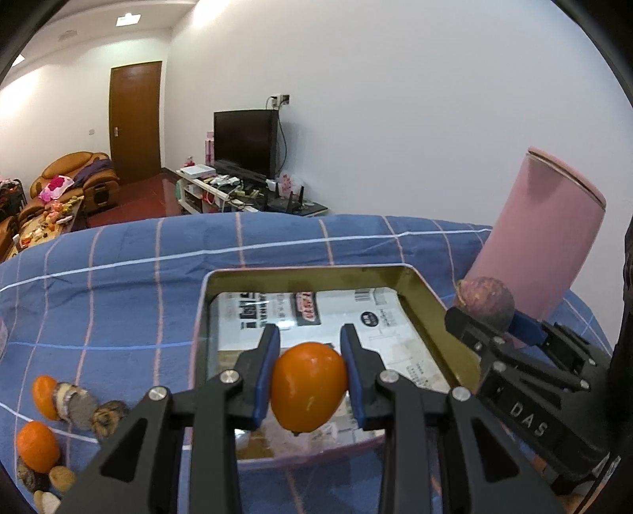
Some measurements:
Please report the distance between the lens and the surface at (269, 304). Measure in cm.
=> 22.3cm
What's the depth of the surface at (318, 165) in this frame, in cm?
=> 130.0cm
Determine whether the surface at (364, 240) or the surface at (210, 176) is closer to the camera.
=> the surface at (364, 240)
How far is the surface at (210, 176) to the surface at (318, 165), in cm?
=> 94.9cm
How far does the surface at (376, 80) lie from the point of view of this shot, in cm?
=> 85.4cm
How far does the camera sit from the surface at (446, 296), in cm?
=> 27.7cm
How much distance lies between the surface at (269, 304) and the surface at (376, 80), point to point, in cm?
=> 118.3cm
